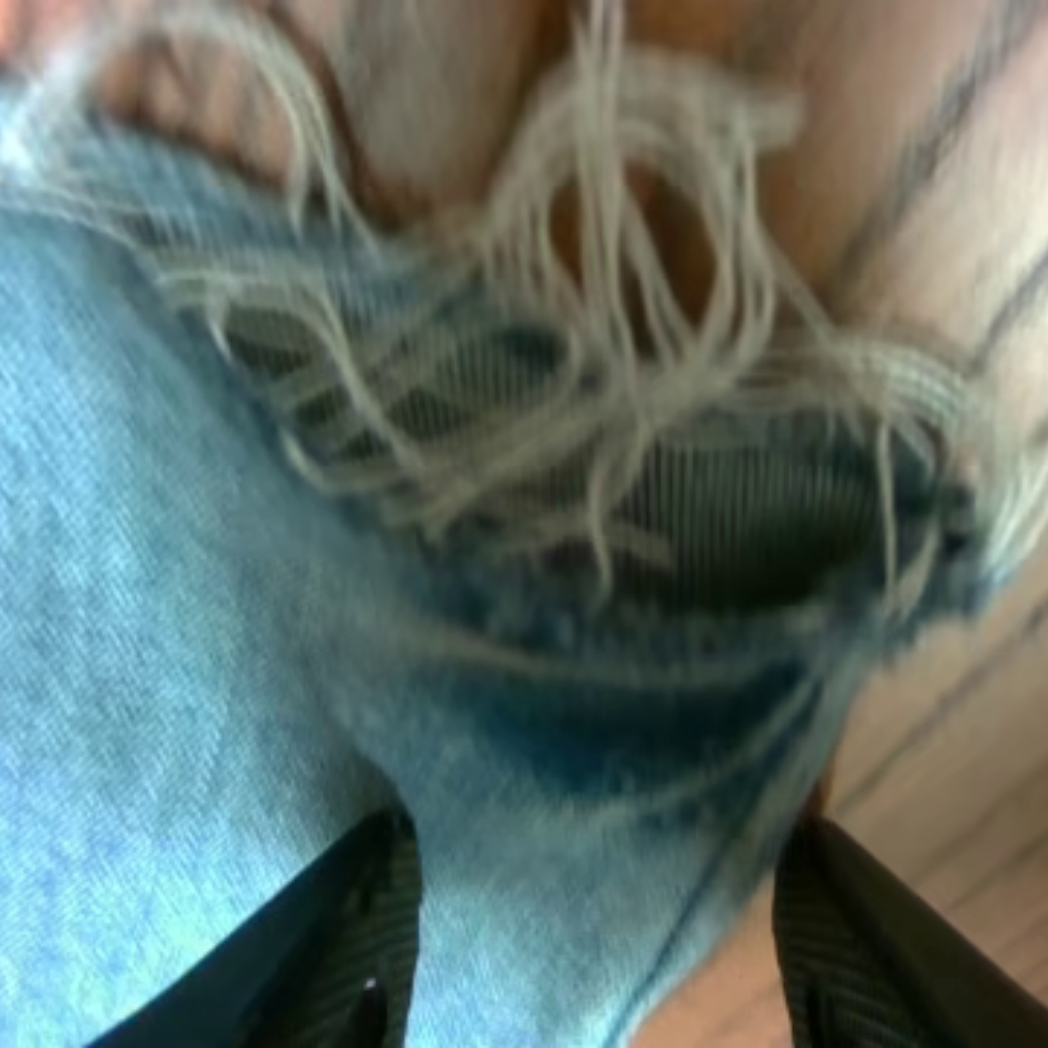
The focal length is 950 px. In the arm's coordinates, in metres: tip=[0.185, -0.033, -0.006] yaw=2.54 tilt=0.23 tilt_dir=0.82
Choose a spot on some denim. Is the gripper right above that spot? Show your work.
Denim: pixel (74, 665)
Where the gripper would land: (592, 851)
Error right in the picture ~ -0.049 m
Error up in the picture ~ 0.021 m
Picture right, in the arm's axes = (cos(yaw), sin(yaw)) = (cos(2.54), sin(2.54)) = (-0.824, 0.566)
Picture up, in the arm's axes = (-sin(yaw), cos(yaw)) = (-0.566, -0.824)
Move = error right * picture right + error up * picture up = -0.049 * (-0.824, 0.566) + 0.021 * (-0.566, -0.824) = (0.028, -0.045) m
Goal = tip + move = (0.185, -0.033) + (0.028, -0.045) = (0.213, -0.078) m
Distance to move = sqrt(0.028**2 + (-0.045)**2) = 0.053 m
Lined up (within 0.02 m)? 0.053 >= 0.02, so no
